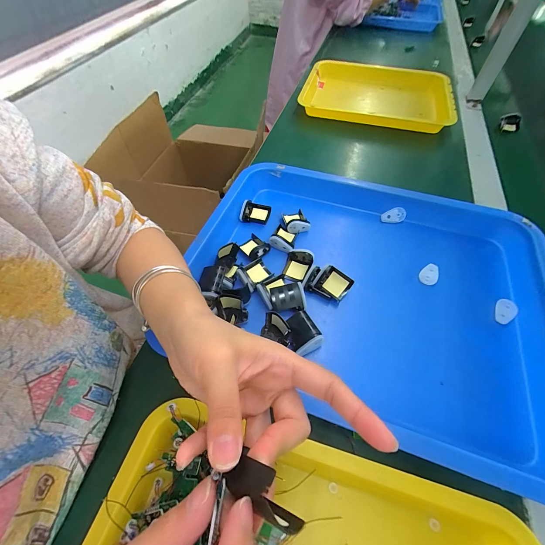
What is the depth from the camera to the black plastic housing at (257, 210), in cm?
41.7
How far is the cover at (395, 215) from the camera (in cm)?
41.3
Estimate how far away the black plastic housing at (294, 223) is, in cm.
40.4
